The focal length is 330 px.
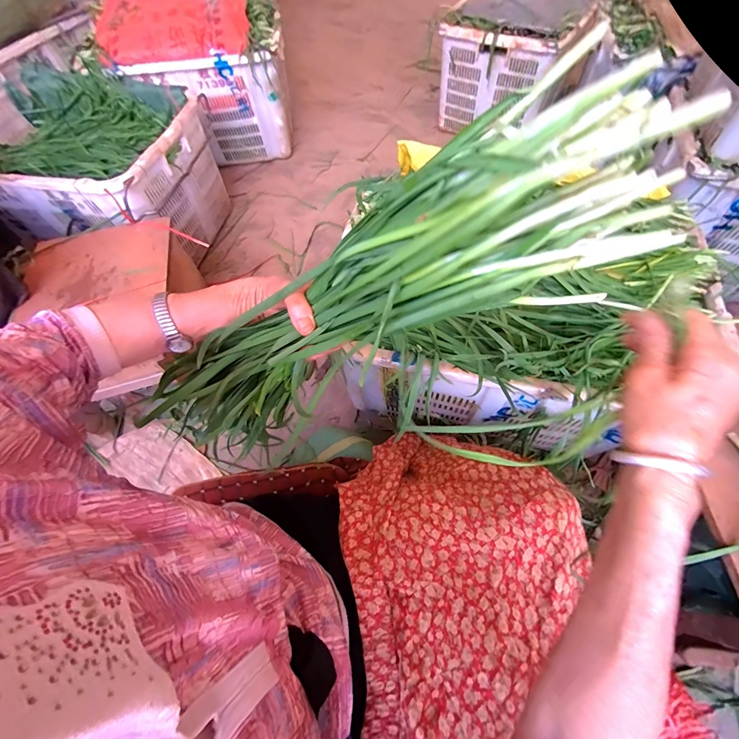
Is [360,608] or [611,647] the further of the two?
[360,608]

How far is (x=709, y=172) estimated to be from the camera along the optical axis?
0.746m

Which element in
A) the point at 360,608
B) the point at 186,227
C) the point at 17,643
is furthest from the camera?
the point at 186,227

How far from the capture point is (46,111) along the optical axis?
47.81 inches

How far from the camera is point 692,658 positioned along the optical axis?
62.5cm

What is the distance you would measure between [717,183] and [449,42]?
110.1 cm

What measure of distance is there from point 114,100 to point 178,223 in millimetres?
465

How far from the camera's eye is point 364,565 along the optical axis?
0.395 m

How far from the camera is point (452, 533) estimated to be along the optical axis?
0.387 m

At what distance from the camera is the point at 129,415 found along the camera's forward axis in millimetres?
940

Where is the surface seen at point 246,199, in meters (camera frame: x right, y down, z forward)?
(-0.503, -0.697, 1.399)

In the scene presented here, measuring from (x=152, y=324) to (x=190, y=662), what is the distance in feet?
0.972

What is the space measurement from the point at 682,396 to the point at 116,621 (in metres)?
0.337

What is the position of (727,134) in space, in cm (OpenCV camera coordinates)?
(79.8, -52.1, 73.5)

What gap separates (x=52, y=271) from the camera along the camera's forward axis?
866mm

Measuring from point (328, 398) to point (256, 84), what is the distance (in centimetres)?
119.1

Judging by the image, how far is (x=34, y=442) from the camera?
209mm

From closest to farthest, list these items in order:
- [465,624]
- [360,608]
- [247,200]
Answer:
[465,624] < [360,608] < [247,200]

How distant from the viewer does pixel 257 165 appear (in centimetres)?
151.1

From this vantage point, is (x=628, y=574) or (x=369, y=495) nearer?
(x=628, y=574)

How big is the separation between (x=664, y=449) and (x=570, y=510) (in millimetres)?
217

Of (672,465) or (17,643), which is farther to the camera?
(672,465)

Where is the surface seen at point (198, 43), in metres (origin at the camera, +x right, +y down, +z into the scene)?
(-0.576, -1.102, 1.162)
